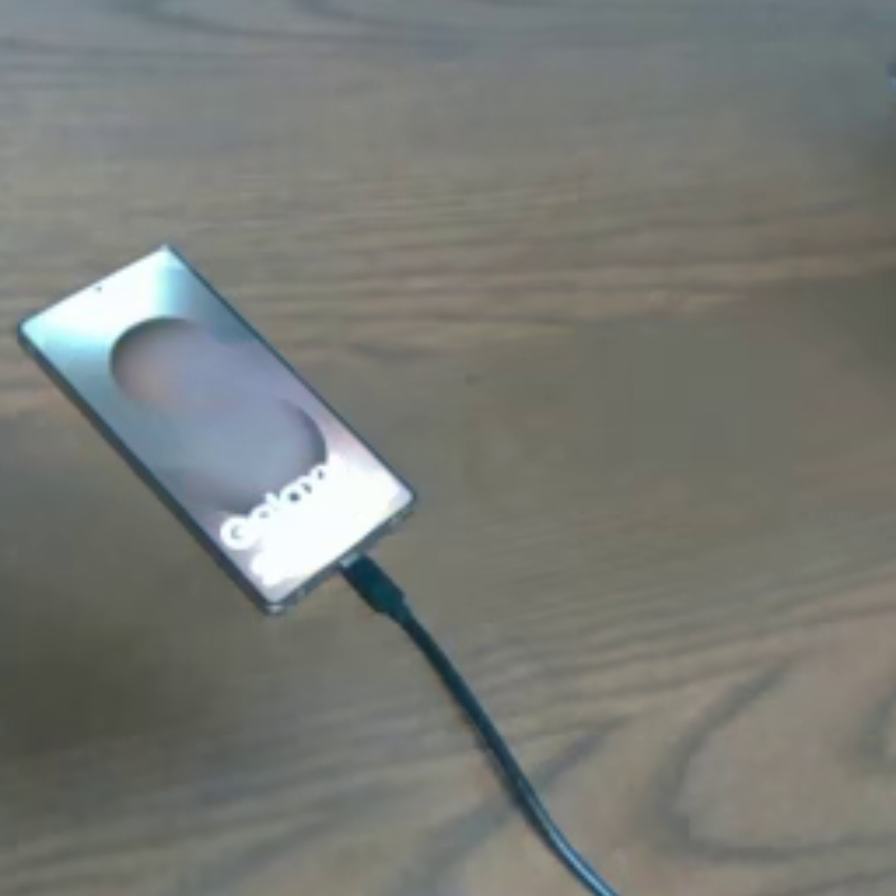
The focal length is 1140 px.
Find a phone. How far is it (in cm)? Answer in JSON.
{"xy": [260, 467], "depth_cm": 44.4}
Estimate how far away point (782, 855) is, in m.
0.42
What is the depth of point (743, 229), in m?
0.60
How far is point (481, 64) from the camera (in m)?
0.62
